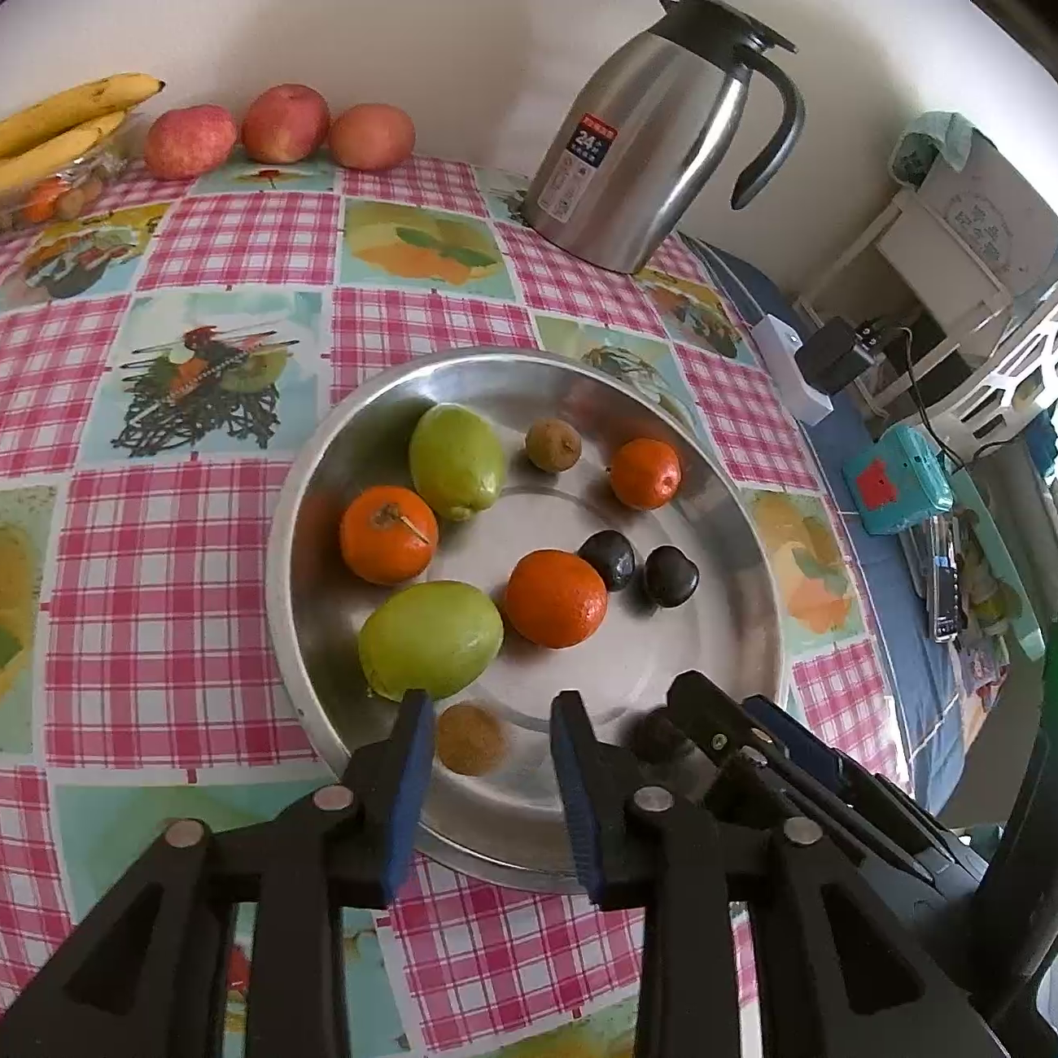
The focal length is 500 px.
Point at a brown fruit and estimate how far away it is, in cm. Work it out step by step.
Pixel: (552, 442)
Edge pixels: (525, 445), (581, 445)
Apparent span = 581 - 525 = 56 px
True span ≈ 2.7 cm
Depth = focal length × true span / apparent span = 500 × 2.7 / 56 = 24.1 cm
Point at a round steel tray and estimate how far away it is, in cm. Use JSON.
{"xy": [498, 828], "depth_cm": 16.1}
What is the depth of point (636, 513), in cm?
25.2
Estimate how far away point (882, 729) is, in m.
0.272
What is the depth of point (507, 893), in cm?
16.0
